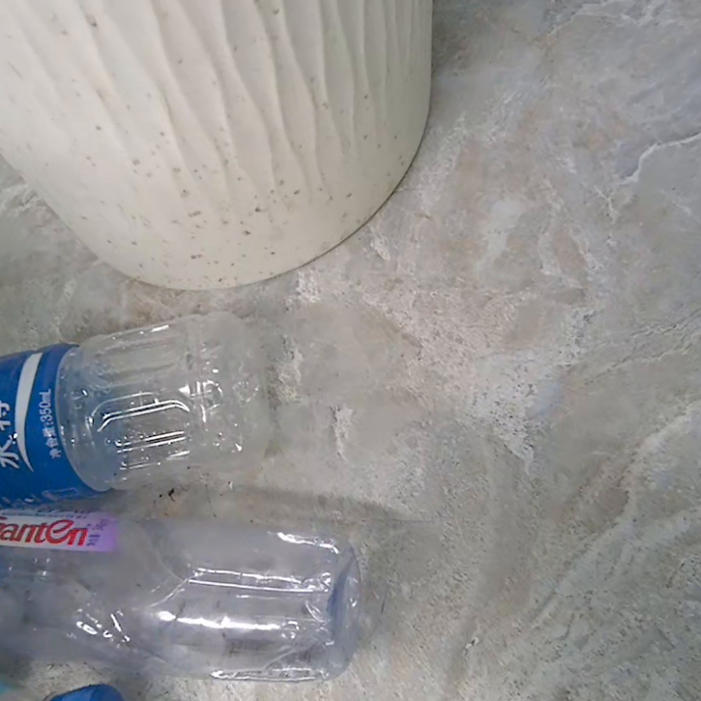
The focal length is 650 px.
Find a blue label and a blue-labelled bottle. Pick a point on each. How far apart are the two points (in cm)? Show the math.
Blue label: at (5, 427), depth ≈ 25.6 cm
Blue-labelled bottle: at (140, 408), depth ≈ 25.5 cm
Difference across the image ≈ 5.4 cm
Depth difference = 25.6 - 25.5 = 0.1 cm
Distance = sqrt(difference across the image^2 + depth difference^2) = sqrt(5.4^2 + 0.1^2) = 5.4 cm
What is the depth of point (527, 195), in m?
0.321
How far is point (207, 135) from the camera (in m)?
0.244
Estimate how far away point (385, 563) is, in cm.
27.2
